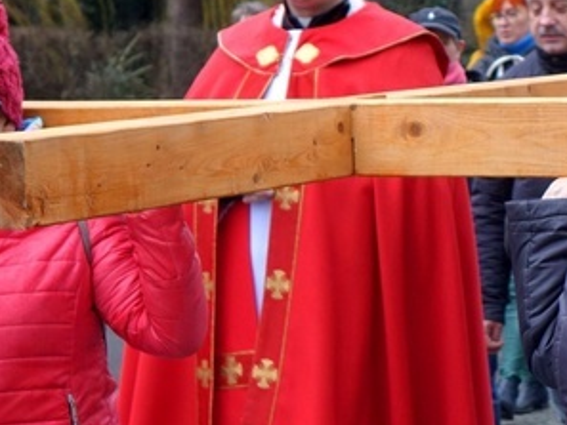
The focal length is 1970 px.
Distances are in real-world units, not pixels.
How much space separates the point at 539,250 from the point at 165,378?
1.75 metres

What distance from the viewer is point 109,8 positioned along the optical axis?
2552cm

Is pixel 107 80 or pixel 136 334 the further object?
pixel 107 80

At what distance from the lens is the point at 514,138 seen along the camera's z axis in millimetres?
3112

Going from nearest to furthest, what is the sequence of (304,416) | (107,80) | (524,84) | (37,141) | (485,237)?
(37,141), (524,84), (304,416), (485,237), (107,80)

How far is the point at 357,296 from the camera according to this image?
15.0 ft

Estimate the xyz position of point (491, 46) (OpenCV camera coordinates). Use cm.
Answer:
(105, -84, 992)

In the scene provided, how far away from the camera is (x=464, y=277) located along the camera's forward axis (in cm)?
468

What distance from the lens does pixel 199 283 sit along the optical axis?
12.3 ft

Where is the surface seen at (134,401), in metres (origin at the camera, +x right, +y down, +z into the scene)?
(-0.36, 0.45, 4.80)

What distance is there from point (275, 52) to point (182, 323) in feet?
4.09

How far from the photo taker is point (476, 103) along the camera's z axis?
3.15 m

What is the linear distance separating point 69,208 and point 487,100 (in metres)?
0.80

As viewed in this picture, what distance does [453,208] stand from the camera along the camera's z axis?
184 inches

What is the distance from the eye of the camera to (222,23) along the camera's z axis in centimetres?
2534

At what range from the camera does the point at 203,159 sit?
9.75ft

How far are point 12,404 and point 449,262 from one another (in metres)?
1.28

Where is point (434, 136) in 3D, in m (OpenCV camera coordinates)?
(0.25, -0.13, 3.26)

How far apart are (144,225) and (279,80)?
3.83ft

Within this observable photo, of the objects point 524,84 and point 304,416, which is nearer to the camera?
point 524,84

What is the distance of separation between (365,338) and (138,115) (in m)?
1.26

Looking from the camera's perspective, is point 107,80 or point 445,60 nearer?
point 445,60

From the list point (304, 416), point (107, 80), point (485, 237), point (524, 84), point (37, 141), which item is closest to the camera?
point (37, 141)
